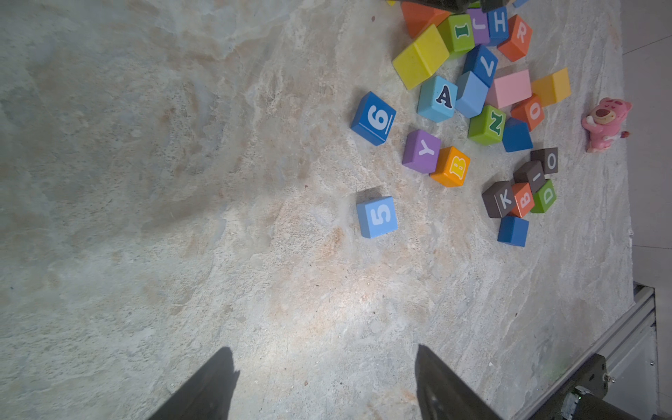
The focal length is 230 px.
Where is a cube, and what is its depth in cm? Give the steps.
Location: (376, 215)
Edge pixels: (373, 199), (381, 235)
Span in pixels = √((381 - 373)² + (235 - 199)²) = 37 px
Actual span ≈ 3.0 cm
Depth = focal length · actual span / span in pixels = 230 · 3.0 / 37 = 18.6 cm
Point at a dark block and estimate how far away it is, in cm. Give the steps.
Location: (528, 174)
Edge pixels: (521, 166), (542, 186)
Span in pixels = √((542 - 521)² + (186 - 166)²) = 29 px
Actual span ≈ 3.6 cm
Depth = focal length · actual span / span in pixels = 230 · 3.6 / 29 = 28.6 cm
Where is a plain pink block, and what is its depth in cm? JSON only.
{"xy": [509, 91], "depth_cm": 25.4}
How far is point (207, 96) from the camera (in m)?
0.162
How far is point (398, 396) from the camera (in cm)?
24.3
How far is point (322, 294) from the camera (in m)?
0.205
